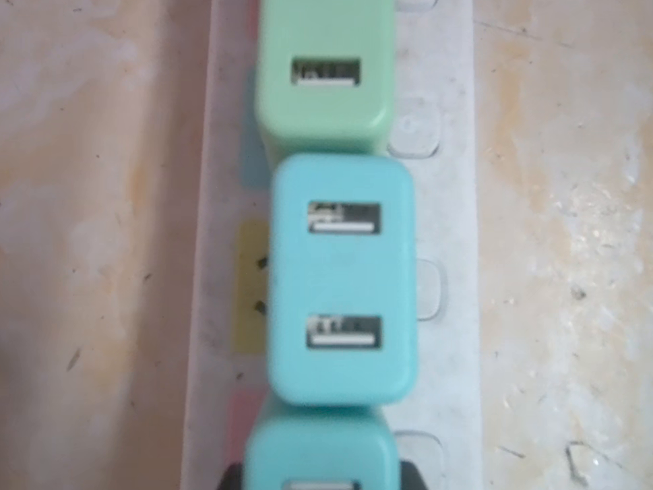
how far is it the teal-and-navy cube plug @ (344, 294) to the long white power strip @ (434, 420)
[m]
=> 0.060
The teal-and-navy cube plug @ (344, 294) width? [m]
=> 0.024
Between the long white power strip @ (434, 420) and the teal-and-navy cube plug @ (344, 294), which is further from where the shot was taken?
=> long white power strip
